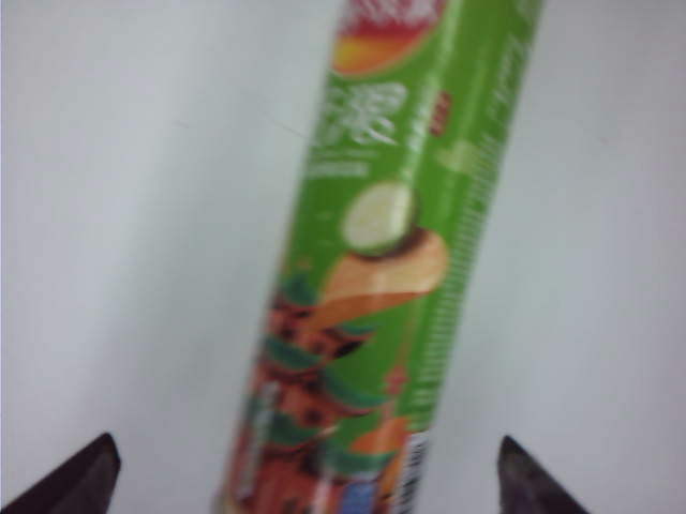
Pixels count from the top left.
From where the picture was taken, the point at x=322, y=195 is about 149 millimeters away.
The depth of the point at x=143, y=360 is 207 millimeters.
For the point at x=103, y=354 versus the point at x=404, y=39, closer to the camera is the point at x=404, y=39.
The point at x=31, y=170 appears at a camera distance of 207 millimeters.
